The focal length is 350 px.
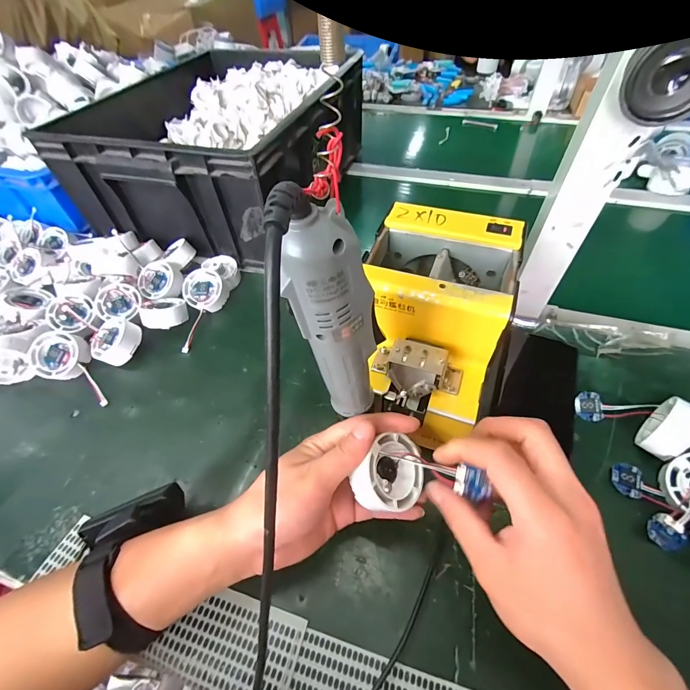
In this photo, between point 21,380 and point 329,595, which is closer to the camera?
point 329,595

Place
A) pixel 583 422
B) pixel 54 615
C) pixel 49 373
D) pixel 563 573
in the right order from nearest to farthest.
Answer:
pixel 563 573, pixel 54 615, pixel 583 422, pixel 49 373

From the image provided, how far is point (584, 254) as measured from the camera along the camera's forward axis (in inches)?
29.97

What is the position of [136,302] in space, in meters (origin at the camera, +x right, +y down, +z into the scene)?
(-0.269, -0.054, 0.451)

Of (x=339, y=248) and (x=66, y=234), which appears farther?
(x=66, y=234)

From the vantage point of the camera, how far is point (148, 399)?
39.3cm

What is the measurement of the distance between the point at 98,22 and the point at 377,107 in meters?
0.760

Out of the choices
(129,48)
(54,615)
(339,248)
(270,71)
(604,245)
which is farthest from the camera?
(129,48)

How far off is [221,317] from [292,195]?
376 millimetres

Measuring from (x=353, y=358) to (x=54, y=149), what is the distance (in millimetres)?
542

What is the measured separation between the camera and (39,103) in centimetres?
54.7

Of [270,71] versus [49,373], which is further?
[270,71]

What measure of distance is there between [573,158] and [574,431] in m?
0.248

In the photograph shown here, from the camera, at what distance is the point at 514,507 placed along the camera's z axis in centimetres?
18.8

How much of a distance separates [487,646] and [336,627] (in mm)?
107

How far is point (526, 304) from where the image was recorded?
40.8 centimetres

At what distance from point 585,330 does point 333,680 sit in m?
0.408

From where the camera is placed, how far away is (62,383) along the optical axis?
16.70 inches

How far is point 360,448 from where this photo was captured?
237 millimetres

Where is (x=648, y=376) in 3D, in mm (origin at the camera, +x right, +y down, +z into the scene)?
(324, 34, 372)

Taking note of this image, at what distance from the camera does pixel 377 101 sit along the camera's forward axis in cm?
91.8

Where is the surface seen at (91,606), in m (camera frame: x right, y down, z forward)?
(-0.157, 0.162, 0.216)

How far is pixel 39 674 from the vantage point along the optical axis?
221 mm
